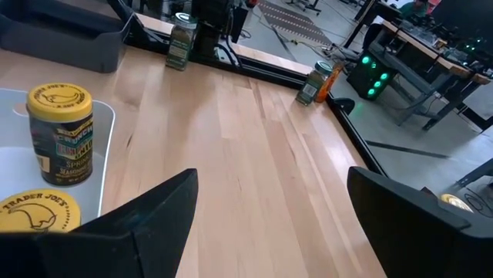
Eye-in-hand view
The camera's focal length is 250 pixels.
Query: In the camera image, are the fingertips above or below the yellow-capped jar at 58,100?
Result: below
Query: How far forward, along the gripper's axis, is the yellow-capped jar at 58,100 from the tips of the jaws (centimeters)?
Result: 12.8 cm
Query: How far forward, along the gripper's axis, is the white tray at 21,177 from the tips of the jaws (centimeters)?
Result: 14.2 cm
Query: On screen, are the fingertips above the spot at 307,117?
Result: nope
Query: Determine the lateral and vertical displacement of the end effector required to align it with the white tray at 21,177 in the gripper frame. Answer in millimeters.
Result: left by 255 mm; down by 80 mm
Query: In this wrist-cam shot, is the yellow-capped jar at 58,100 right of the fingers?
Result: nope
